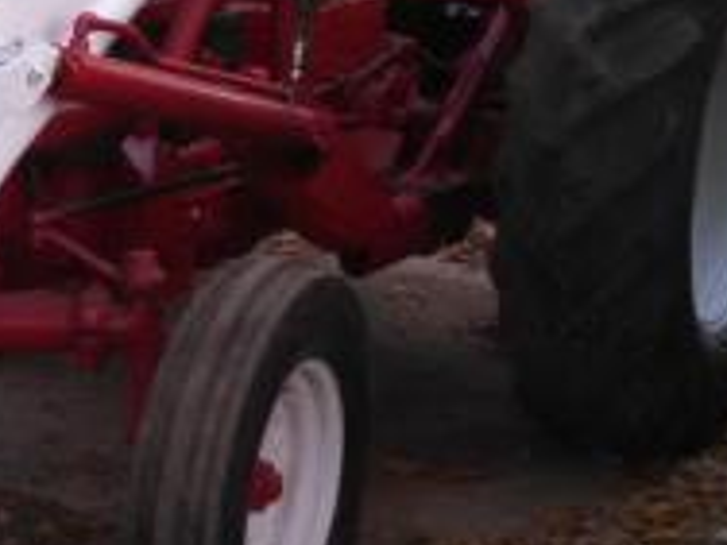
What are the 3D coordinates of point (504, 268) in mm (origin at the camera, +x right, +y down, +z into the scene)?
(280, -8, 4971)

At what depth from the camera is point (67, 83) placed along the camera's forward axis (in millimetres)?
3924

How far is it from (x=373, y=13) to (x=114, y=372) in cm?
142

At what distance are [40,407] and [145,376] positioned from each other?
5.37 feet

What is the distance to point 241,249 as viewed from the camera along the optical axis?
5.24 meters

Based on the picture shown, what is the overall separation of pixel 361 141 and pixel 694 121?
0.74 meters

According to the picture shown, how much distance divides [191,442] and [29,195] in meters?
0.71

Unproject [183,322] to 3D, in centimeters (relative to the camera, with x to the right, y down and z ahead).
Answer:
(-30, 8, 410)

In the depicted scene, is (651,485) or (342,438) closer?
(342,438)

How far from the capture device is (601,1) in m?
5.02

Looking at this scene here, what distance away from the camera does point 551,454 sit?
580cm

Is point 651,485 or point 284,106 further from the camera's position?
point 651,485

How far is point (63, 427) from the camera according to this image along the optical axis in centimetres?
595

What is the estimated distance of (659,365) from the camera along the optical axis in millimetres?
5258

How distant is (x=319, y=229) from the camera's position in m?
5.09

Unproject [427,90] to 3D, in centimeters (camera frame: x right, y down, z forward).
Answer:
(15, -43, 579)

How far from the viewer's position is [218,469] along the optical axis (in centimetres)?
395

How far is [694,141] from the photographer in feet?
16.7

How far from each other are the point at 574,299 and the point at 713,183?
1.22m

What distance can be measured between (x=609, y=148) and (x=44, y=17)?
139cm
